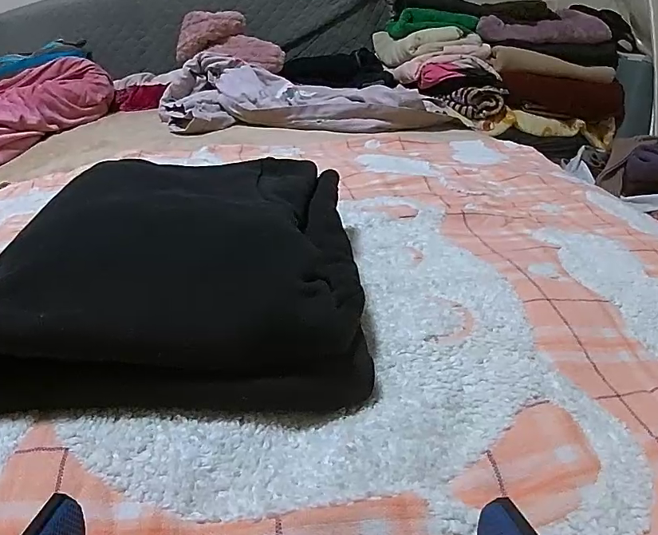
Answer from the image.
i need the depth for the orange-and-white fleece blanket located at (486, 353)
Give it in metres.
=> 0.214 metres
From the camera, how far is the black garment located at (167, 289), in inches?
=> 7.4 inches
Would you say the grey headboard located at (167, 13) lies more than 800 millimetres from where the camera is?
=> Yes
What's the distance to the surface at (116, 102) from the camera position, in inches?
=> 65.6 inches
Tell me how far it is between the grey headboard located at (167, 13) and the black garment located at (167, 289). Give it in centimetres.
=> 209.0 centimetres
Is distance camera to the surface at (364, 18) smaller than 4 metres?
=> Yes
